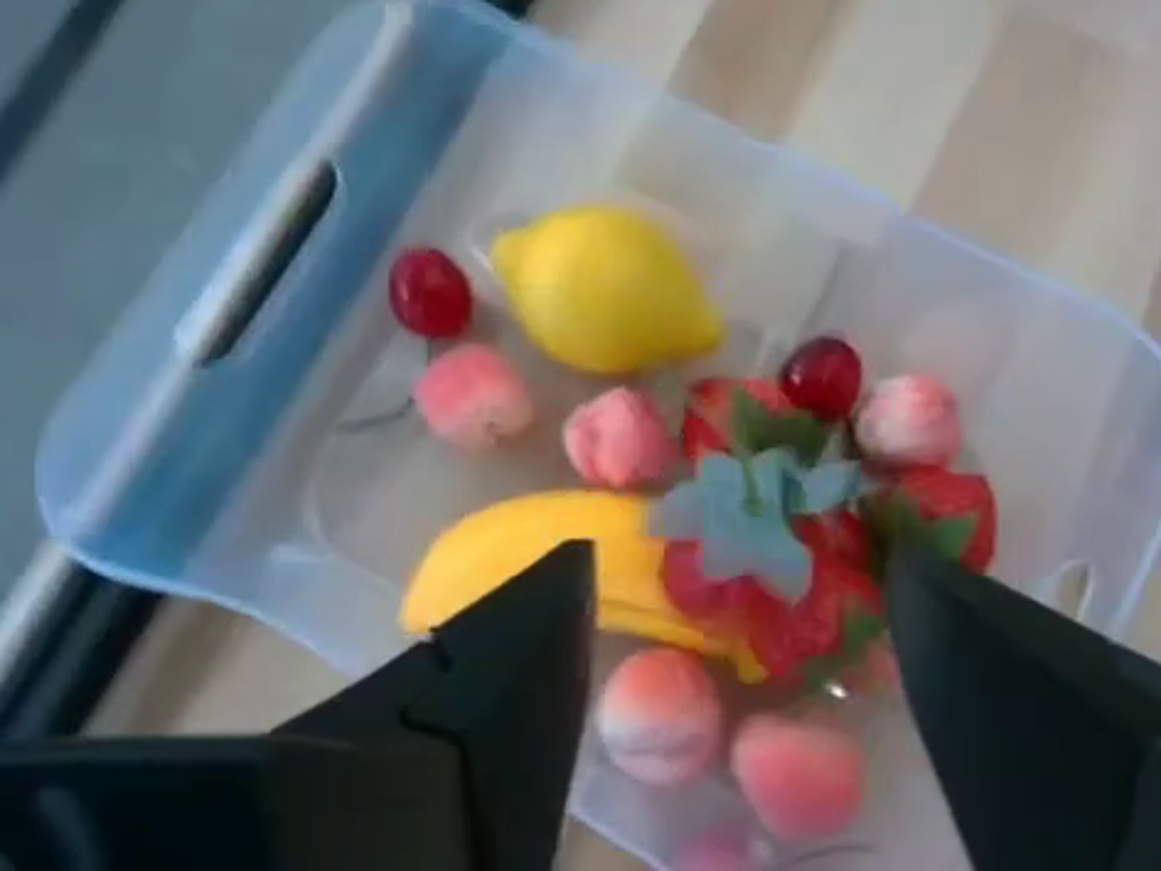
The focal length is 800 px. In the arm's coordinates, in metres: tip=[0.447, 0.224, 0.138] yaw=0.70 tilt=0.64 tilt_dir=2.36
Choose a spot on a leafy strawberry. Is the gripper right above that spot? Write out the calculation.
Leafy strawberry: pixel (768, 549)
Going straight down, the gripper lands at: (739, 617)
Gap right in the picture ≈ 0.007 m
Gap up in the picture ≈ 0.013 m
Picture right, in the arm's axes = (cos(yaw), sin(yaw)) = (cos(0.70), sin(0.70)) = (0.765, 0.644)
Picture up, in the arm's axes = (-sin(yaw), cos(yaw)) = (-0.644, 0.765)
Move = gap right × picture right + gap up × picture up = 0.007 × (0.765, 0.644) + 0.013 × (-0.644, 0.765) = (-0.003, 0.014) m
Target = tip + move = (0.447, 0.224) + (-0.003, 0.014) = (0.444, 0.238) m
Length of the move = √((-0.003)² + 0.014²) = 0.014 m
Lined up (within 0.02 m)? 0.014 < 0.02, so yes
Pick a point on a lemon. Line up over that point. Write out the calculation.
Lemon: pixel (603, 289)
Going straight down, the gripper lands at: (739, 617)
Gap right in the picture ≈ -0.032 m
Gap up in the picture ≈ 0.079 m
Picture right, in the arm's axes = (cos(yaw), sin(yaw)) = (cos(0.70), sin(0.70)) = (0.765, 0.644)
Picture up, in the arm's axes = (-sin(yaw), cos(yaw)) = (-0.644, 0.765)
Move = gap right × picture right + gap up × picture up = -0.032 × (0.765, 0.644) + 0.079 × (-0.644, 0.765) = (-0.075, 0.040) m
Target = tip + move = (0.447, 0.224) + (-0.075, 0.040) = (0.372, 0.264) m
Length of the move = √((-0.075)² + 0.040²) = 0.085 m
Lined up to begin with (within 0.02 m)? 0.085 ≥ 0.02, so no
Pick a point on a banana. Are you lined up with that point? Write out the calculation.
Banana: pixel (505, 552)
Going straight down, the gripper lands at: (739, 617)
Gap right in the picture ≈ -0.055 m
Gap up in the picture ≈ 0.015 m
Picture right, in the arm's axes = (cos(yaw), sin(yaw)) = (cos(0.70), sin(0.70)) = (0.765, 0.644)
Picture up, in the arm's axes = (-sin(yaw), cos(yaw)) = (-0.644, 0.765)
Move = gap right × picture right + gap up × picture up = -0.055 × (0.765, 0.644) + 0.015 × (-0.644, 0.765) = (-0.052, -0.024) m
Target = tip + move = (0.447, 0.224) + (-0.052, -0.024) = (0.395, 0.200) m
Length of the move = √((-0.052)² + (-0.024)²) = 0.057 m
Lined up (within 0.02 m)? 0.057 ≥ 0.02, so no
